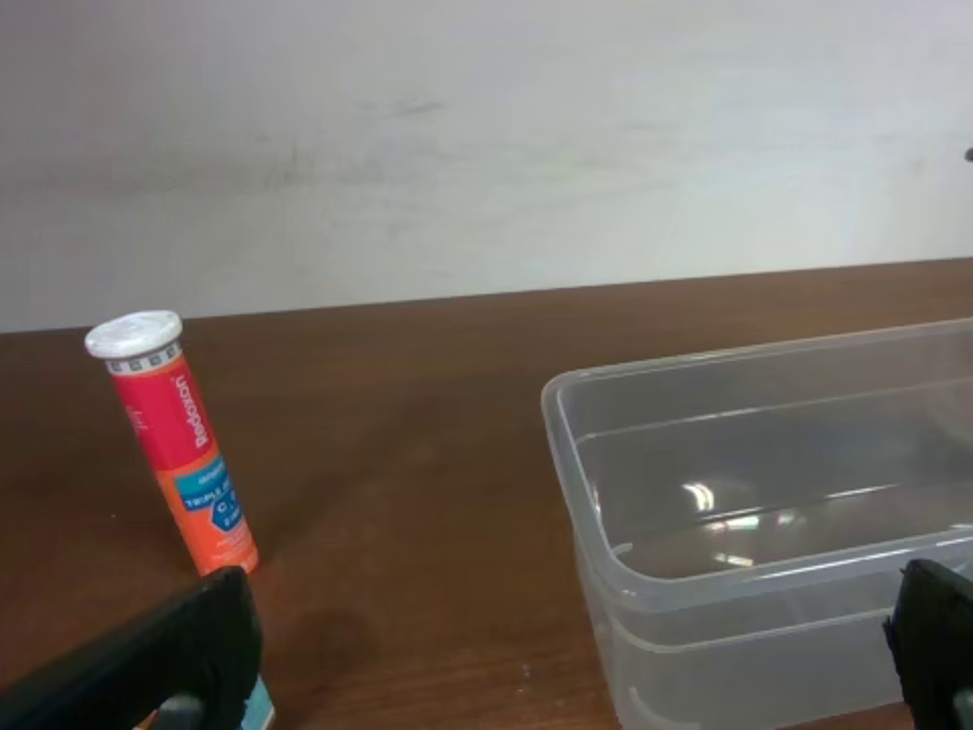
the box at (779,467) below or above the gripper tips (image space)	above
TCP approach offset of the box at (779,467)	21.7 centimeters
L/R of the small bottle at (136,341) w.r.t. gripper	left
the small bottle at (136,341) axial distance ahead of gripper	16.2 centimeters
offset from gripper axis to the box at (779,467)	10.3 centimeters right, then 12.7 centimeters down
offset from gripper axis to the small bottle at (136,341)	17.5 centimeters left, then 3.1 centimeters down
